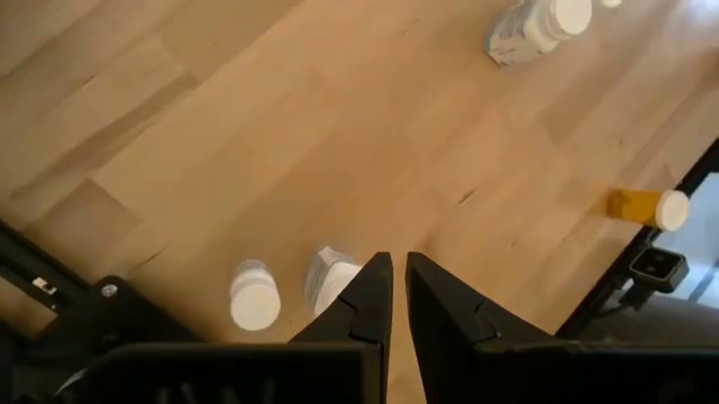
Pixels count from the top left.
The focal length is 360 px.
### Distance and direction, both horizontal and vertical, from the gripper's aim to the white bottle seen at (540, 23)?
14.2 cm to the right / 9.7 cm up.

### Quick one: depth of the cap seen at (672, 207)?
40.4 cm.

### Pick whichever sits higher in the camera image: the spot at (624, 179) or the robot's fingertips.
The spot at (624, 179).

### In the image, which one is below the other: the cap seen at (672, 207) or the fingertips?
The fingertips.

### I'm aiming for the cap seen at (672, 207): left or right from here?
Right.

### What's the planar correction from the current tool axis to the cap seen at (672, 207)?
33.7 cm to the right / 8.4 cm down.

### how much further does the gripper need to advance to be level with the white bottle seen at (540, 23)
24.7 cm.

